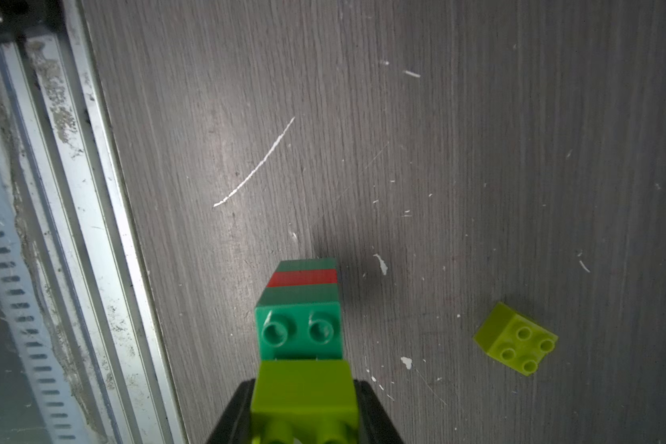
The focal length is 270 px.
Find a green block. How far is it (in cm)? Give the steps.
Location: (511, 338)
Endpoints: (502, 362), (528, 318)
Span in pixels = √((528 - 502)² + (362 - 318)²) = 51 px
True span ≈ 3.1 cm
Depth = focal length × true span / span in pixels = 270 × 3.1 / 51 = 16.4 cm
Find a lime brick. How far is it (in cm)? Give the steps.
Location: (303, 397)
Endpoints: (251, 419), (358, 419)
Span in pixels = 358 - 251 = 107 px
True span ≈ 3.0 cm
Depth = focal length × true span / span in pixels = 270 × 3.0 / 107 = 7.6 cm
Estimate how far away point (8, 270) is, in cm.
21.5
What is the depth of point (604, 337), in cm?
18.4
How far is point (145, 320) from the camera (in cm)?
21.6
